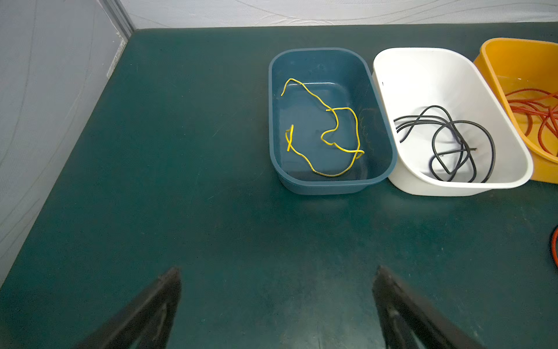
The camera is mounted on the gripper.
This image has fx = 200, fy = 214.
Q: How far in front of the end effector tip, along its axis, is the blue tub at 320,66? Round it.
A: Close to 34 centimeters.
Q: What vertical jog, in the gripper's frame, puts the fingertips in line with the blue tub at 320,66? Round it.
A: Just 8 centimeters up.
